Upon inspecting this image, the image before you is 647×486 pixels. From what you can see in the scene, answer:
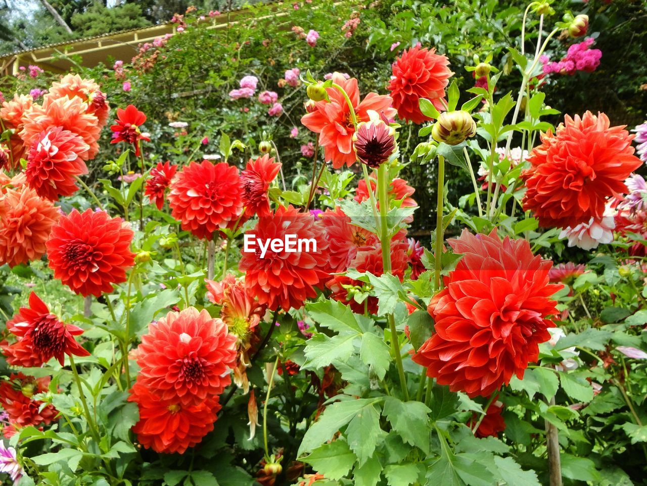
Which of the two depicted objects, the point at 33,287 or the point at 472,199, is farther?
the point at 33,287

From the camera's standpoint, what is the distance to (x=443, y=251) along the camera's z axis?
0.55 meters

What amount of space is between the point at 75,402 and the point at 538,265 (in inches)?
28.2

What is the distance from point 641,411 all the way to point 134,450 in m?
0.88

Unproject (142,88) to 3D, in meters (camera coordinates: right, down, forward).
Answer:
(-1.78, -1.51, 4.72)

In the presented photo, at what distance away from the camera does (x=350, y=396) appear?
0.67 m

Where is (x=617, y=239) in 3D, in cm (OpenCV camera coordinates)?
(70, -1, 115)

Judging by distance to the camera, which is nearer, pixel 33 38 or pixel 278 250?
pixel 278 250

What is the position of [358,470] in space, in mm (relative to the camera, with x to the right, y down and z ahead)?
(39, 252, 536)

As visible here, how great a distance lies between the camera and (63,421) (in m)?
0.88

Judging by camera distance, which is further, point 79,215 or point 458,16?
point 458,16

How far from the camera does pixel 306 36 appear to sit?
13.9ft

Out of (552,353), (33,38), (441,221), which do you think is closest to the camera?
(441,221)

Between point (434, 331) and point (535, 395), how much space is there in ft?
1.63

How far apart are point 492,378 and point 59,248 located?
2.07 feet

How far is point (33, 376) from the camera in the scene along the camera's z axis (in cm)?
102

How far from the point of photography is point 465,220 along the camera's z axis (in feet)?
2.51

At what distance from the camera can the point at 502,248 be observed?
0.47 m

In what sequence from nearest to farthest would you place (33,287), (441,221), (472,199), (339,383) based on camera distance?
(441,221), (339,383), (472,199), (33,287)

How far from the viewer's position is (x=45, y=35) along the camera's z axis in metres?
4.40

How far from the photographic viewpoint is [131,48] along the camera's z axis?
5.34m

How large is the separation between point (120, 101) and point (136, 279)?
4.41 metres

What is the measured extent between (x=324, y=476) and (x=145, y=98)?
480 cm
